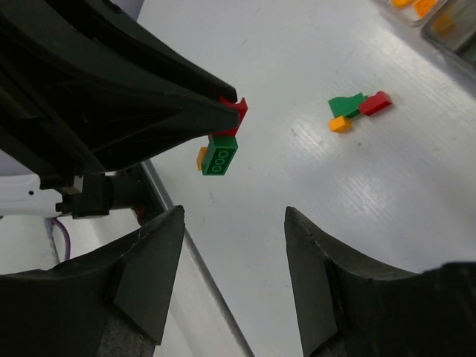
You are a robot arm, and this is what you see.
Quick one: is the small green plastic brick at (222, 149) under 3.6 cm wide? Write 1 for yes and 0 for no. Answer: 1
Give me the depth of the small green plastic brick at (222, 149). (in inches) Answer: 7.2 in.
